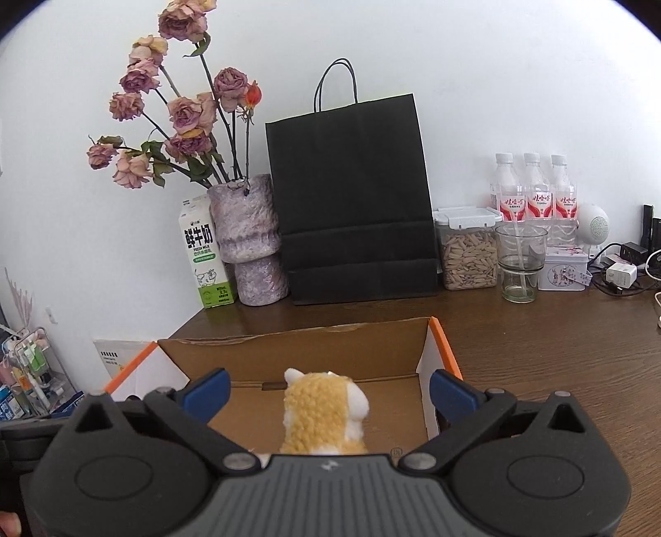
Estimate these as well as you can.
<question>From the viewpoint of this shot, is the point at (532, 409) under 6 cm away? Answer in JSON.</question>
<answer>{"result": false}</answer>
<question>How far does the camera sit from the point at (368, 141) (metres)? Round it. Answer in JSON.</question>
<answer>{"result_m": 0.42}</answer>
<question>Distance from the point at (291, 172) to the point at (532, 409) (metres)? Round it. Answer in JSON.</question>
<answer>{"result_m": 0.48}</answer>
